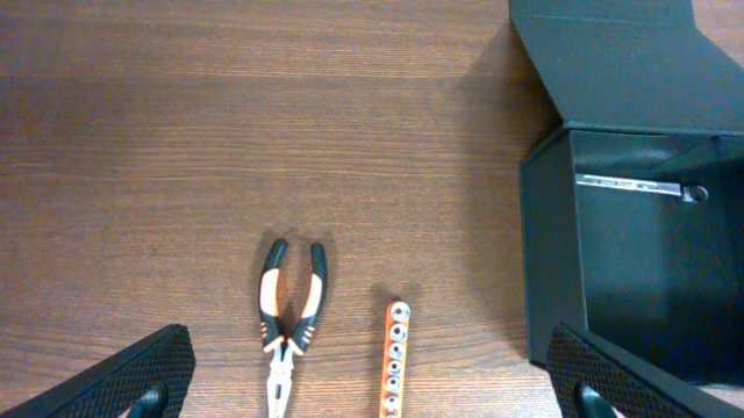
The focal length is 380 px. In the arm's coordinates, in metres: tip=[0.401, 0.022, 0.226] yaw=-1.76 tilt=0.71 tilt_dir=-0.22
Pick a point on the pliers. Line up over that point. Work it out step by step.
Pliers: pixel (287, 346)
Where the gripper would land: (363, 316)
Offset right in the image ≈ -0.061 m
Offset up in the image ≈ -0.024 m
Image right, in the arm's axes = (cos(yaw), sin(yaw)) = (cos(-1.76), sin(-1.76)) = (-0.188, -0.982)
Image up, in the arm's axes = (-sin(yaw), cos(yaw)) = (0.982, -0.188)
Move = offset right × image right + offset up × image up = -0.061 × (-0.188, -0.982) + (-0.024) × (0.982, -0.188) = (-0.012, 0.064) m
Goal = tip + move = (0.401, 0.022) + (-0.012, 0.064) = (0.389, 0.086) m
Length of the move = √((-0.012)² + 0.064²) = 0.065 m
Lined up to begin with (within 0.02 m)? 0.065 ≥ 0.02, so no
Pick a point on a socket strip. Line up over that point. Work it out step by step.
Socket strip: pixel (399, 311)
Where the gripper would land: (363, 316)
Offset right in the image ≈ 0.029 m
Offset up in the image ≈ 0.004 m
Image right, in the arm's axes = (cos(yaw), sin(yaw)) = (cos(-1.76), sin(-1.76)) = (-0.188, -0.982)
Image up, in the arm's axes = (-sin(yaw), cos(yaw)) = (0.982, -0.188)
Move = offset right × image right + offset up × image up = 0.029 × (-0.188, -0.982) + 0.004 × (0.982, -0.188) = (-0.002, -0.029) m
Goal = tip + move = (0.401, 0.022) + (-0.002, -0.029) = (0.399, -0.007) m
Length of the move = √((-0.002)² + (-0.029)²) = 0.029 m
Lined up to begin with (within 0.02 m)? 0.029 ≥ 0.02, so no
